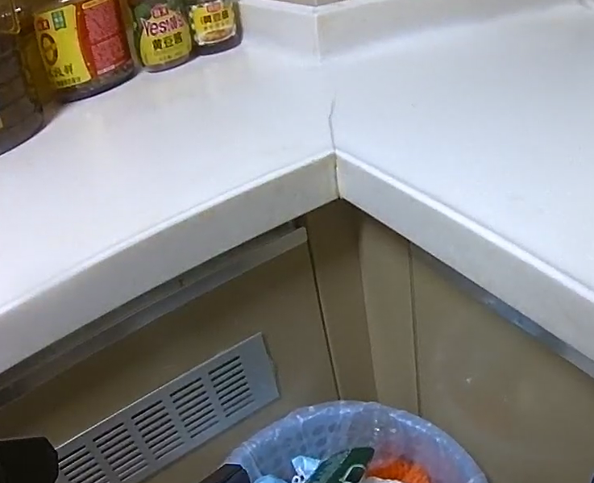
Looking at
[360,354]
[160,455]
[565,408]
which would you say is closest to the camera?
[565,408]

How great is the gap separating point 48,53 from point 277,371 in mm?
469

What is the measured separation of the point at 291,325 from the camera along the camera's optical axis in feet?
1.75

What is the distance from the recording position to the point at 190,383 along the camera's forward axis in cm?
50.1

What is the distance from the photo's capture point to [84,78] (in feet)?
2.25

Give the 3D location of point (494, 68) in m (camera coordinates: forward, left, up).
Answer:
(0.586, -0.197, 0.184)

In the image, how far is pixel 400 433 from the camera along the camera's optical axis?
552 millimetres

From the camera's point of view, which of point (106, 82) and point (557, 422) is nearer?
point (557, 422)

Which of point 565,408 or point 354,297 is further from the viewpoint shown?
point 354,297

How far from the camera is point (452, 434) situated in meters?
0.53

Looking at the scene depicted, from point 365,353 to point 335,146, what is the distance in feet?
0.77

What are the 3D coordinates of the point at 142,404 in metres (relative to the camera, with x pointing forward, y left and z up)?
(0.482, 0.133, -0.131)

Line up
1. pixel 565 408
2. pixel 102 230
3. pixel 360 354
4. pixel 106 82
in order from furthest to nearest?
pixel 106 82 > pixel 360 354 > pixel 102 230 > pixel 565 408

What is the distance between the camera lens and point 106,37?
0.68 metres

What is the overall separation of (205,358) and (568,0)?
28.23 inches

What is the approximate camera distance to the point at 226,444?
0.55m

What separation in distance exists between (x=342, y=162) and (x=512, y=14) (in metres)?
0.45

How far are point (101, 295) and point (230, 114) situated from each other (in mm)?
246

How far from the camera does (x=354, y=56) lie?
652 mm

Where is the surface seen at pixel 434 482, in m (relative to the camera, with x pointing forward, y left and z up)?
(0.514, -0.122, -0.222)

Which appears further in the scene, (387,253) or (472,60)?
(472,60)

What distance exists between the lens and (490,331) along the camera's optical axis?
41.7cm

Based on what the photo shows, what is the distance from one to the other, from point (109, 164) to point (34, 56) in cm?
23.5
